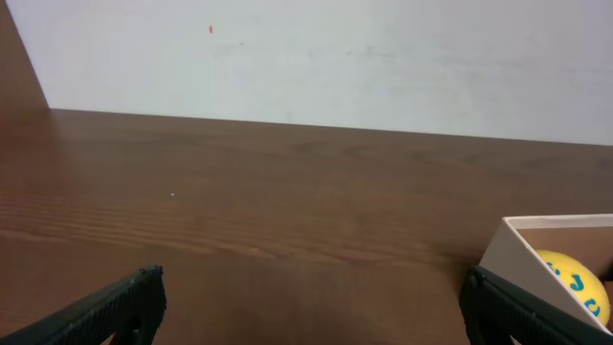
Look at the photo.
**Question:** Would the hand remain short of the small yellow toy following a 200 mm forward move along its axis? (Y/N)
**Answer:** N

**Question:** Which direction and how far sideways to align the fingertips with the small yellow toy? (in mm)
**Answer:** right 181 mm

